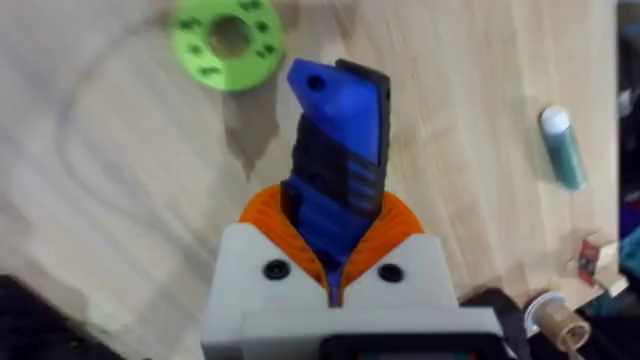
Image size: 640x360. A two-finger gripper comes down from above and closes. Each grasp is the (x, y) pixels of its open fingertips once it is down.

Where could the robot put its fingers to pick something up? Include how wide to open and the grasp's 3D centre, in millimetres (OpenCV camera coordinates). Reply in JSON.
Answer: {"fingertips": [[537, 161], [574, 126]], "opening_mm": 63, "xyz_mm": [303, -40, 478]}

